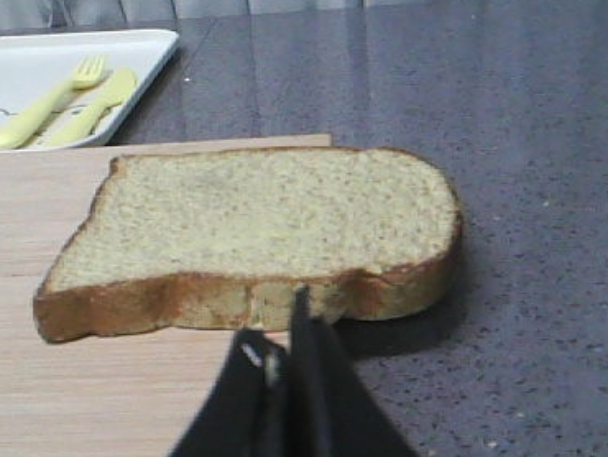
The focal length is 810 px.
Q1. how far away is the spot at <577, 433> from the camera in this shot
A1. about 23.9 centimeters

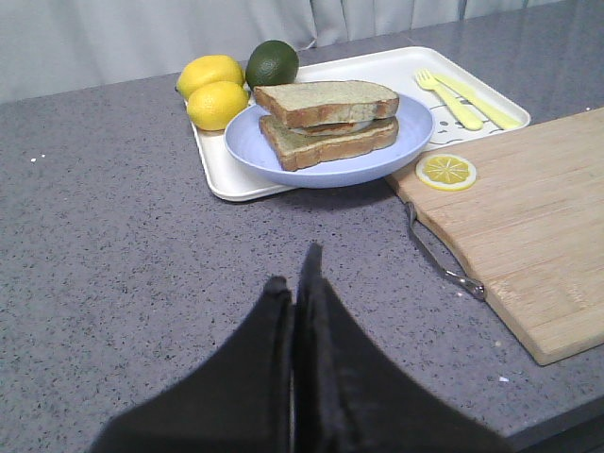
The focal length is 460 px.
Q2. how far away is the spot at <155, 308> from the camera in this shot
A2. about 37.2 centimeters

